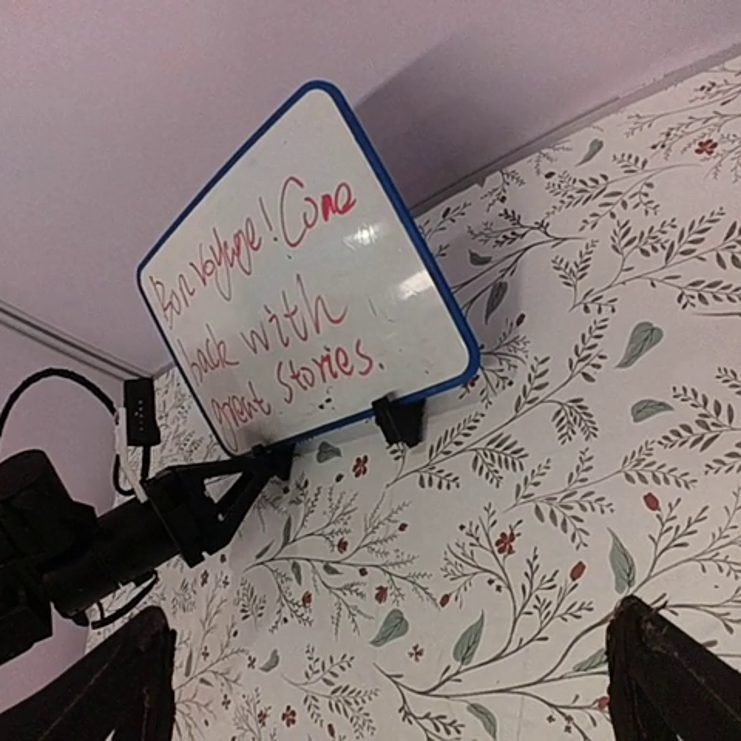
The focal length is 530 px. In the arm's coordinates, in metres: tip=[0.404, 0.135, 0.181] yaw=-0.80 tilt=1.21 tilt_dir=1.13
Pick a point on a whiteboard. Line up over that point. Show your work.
Whiteboard: pixel (300, 301)
Going straight down, the gripper lands at: (653, 640)
Offset right in the picture ≈ -0.152 m
Offset up in the picture ≈ 0.238 m
Picture right, in the arm's axes = (cos(yaw), sin(yaw)) = (cos(-0.80), sin(-0.80)) = (0.697, -0.717)
Picture up, in the arm's axes = (-sin(yaw), cos(yaw)) = (0.717, 0.697)
Move = offset right × picture right + offset up × picture up = -0.152 × (0.697, -0.717) + 0.238 × (0.717, 0.697) = (0.065, 0.275) m
Target = tip + move = (0.404, 0.135) + (0.065, 0.275) = (0.469, 0.410) m
Length of the move = √(0.065² + 0.275²) = 0.283 m
Lined up already (within 0.02 m)? 0.283 ≥ 0.02, so no
